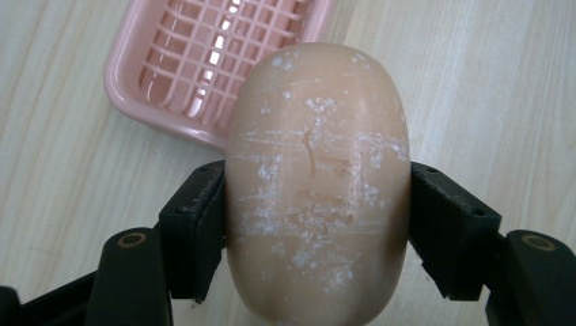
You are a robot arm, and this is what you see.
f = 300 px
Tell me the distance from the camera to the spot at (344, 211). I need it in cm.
Roughly 7.2 cm
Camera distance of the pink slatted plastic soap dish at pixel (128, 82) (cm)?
Roughly 13.3 cm
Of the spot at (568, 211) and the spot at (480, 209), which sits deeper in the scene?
The spot at (568, 211)
